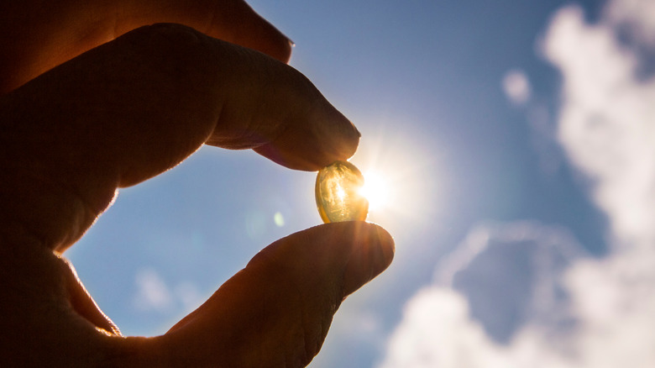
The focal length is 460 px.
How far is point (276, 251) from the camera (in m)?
0.063
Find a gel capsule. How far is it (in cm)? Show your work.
Pixel: (340, 193)
Opposite edges: (334, 162), (347, 220)
Size in pixels = sqrt((347 - 334)^2 + (220 - 162)^2) = 59 px
True size ≈ 1.2 cm
Depth = focal length * true size / size in pixels = 460 * 1.2 / 59 = 9.4 cm
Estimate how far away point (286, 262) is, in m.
0.063
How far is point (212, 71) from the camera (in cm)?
6.2
